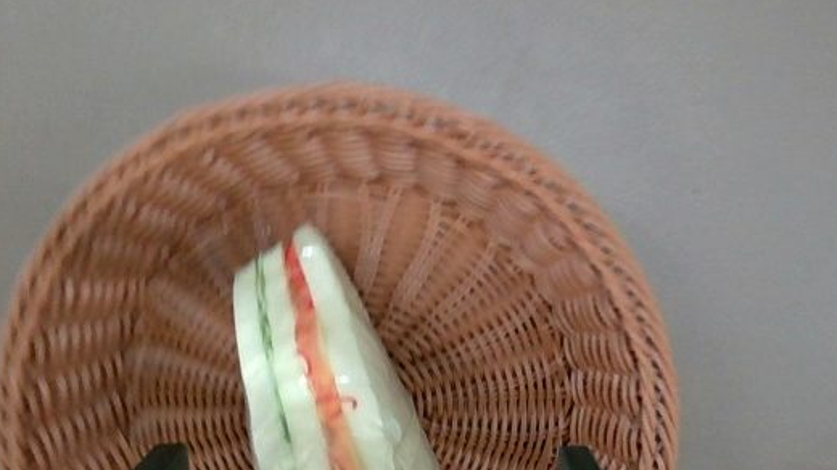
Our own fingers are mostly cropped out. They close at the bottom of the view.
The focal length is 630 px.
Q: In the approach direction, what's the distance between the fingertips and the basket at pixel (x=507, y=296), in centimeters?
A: 14.1 centimeters
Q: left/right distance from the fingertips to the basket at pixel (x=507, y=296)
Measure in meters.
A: right by 0.053 meters
